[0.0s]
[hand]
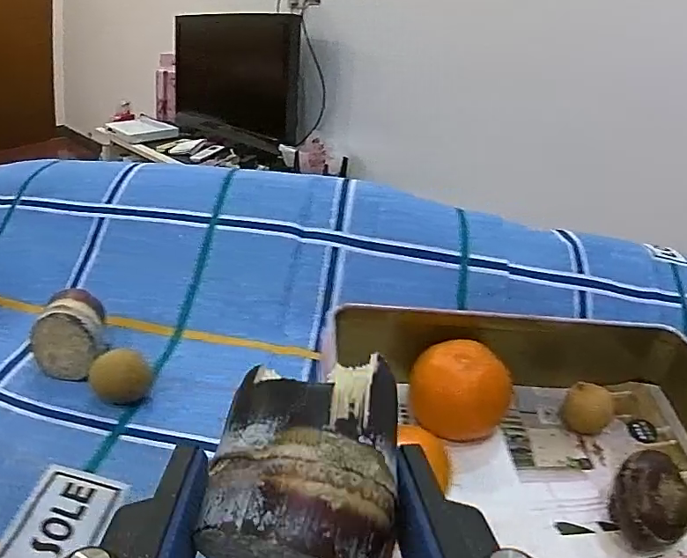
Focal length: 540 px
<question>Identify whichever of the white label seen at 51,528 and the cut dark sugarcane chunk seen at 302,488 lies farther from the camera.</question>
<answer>the white label</answer>
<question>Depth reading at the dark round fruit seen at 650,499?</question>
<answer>173 millimetres</answer>
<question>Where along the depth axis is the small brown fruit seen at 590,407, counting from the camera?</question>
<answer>241 millimetres</answer>
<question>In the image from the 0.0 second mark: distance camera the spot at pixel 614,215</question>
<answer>1165 millimetres</answer>
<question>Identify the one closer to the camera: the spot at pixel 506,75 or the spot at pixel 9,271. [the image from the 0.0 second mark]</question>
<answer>the spot at pixel 9,271</answer>
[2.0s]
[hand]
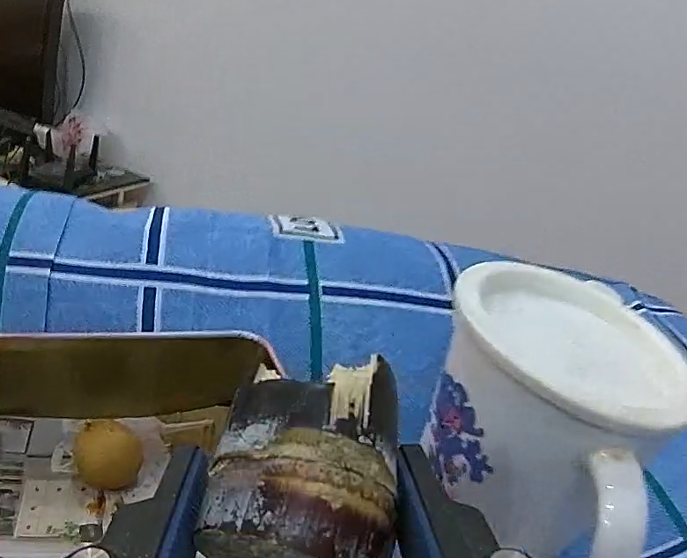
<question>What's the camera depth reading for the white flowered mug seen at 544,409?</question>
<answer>144 millimetres</answer>
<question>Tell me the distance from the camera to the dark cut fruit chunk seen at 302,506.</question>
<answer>87 millimetres</answer>
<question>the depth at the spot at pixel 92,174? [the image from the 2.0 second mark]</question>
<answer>1372 millimetres</answer>
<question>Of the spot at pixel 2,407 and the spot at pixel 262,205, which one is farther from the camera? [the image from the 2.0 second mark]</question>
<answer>the spot at pixel 262,205</answer>
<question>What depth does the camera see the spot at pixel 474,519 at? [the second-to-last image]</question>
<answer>88 millimetres</answer>
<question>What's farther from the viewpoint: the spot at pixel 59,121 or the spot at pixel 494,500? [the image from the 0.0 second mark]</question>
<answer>the spot at pixel 59,121</answer>
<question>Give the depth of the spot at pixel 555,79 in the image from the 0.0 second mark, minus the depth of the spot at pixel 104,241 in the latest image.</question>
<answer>944 millimetres</answer>
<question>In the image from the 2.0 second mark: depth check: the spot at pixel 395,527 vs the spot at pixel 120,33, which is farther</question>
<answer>the spot at pixel 120,33</answer>
